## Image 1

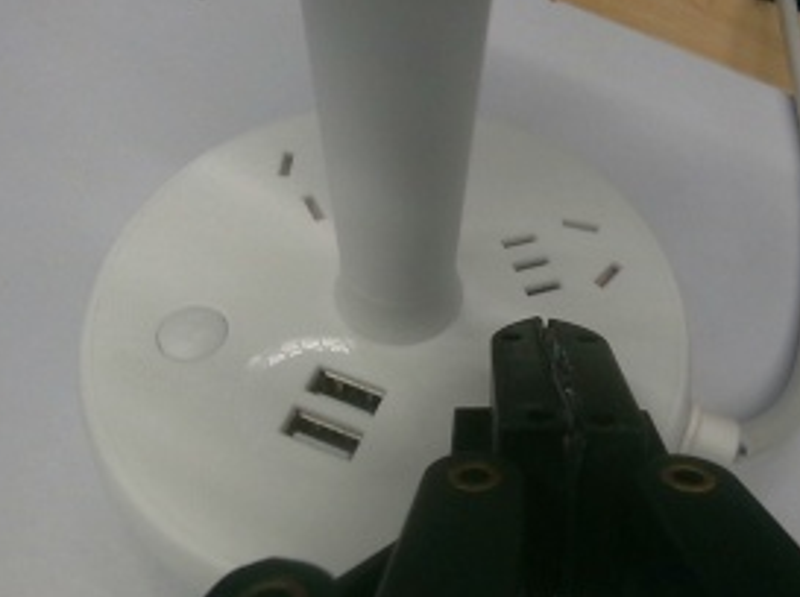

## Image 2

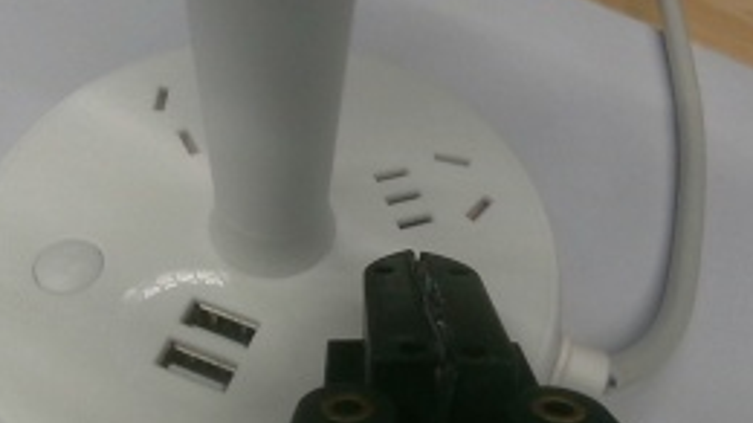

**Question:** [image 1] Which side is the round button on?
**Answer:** left

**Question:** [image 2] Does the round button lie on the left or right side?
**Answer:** left

